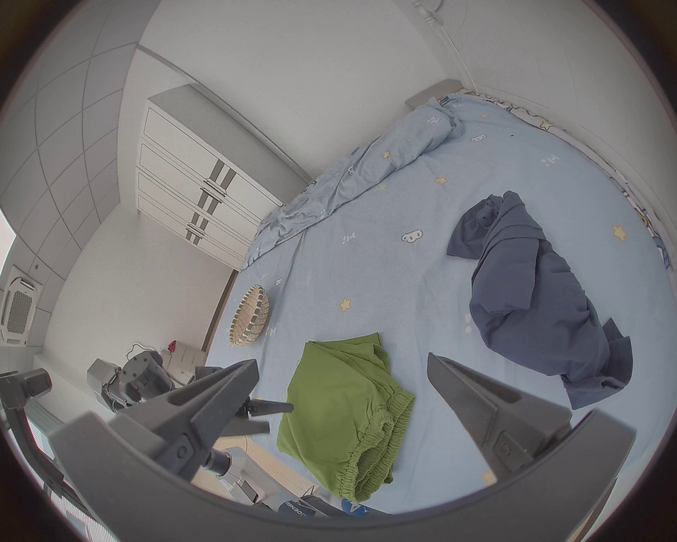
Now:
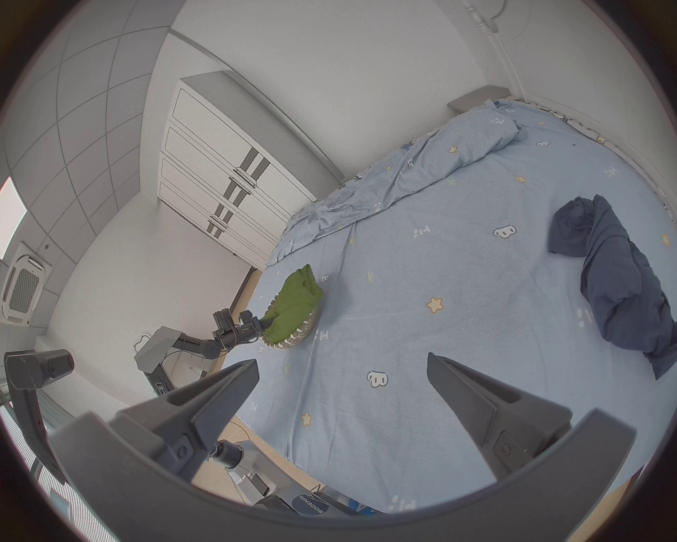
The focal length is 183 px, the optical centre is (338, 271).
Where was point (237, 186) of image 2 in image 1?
[209, 196]
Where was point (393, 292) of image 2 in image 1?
[320, 294]
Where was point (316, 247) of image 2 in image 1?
[276, 252]
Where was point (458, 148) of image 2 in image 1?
[391, 152]
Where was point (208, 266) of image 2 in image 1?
[191, 272]
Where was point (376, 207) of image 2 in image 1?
[321, 214]
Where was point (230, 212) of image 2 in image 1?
[205, 220]
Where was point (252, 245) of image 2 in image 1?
[230, 249]
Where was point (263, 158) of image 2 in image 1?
[230, 168]
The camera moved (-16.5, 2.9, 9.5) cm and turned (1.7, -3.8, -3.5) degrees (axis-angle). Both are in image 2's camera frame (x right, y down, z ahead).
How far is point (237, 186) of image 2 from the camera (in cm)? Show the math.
In image 1: (209, 196)
Lens distortion: too large to triangulate
Depth by eye ≈ 143.5 cm
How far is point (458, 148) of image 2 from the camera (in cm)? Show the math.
In image 1: (391, 152)
Lens distortion: too large to triangulate
Depth by eye ≈ 50.4 cm
